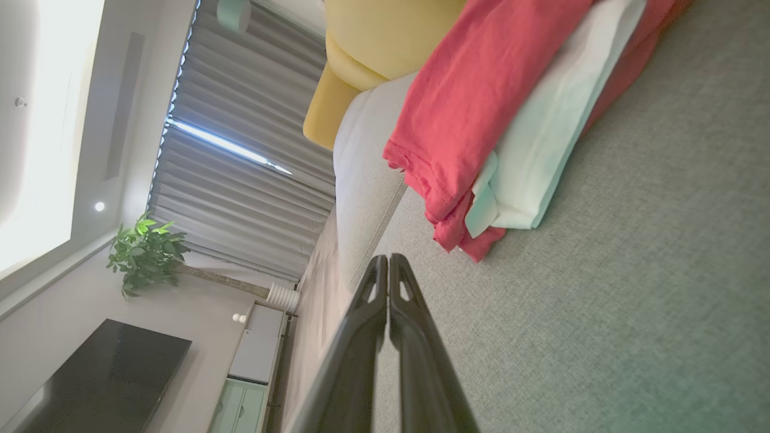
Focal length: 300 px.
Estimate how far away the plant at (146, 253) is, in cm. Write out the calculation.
True size ≈ 66.7 cm
Opposite edges: (137, 220), (155, 282)
Size in the image = sqrt((155 - 137)^2 + (282 - 220)^2) = 65 px
Depth = focal length * true size / size in the image = 300 * 66.7 / 65 = 307.8 cm
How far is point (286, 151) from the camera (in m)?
3.533
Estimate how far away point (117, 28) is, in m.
2.322
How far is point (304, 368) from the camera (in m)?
2.146
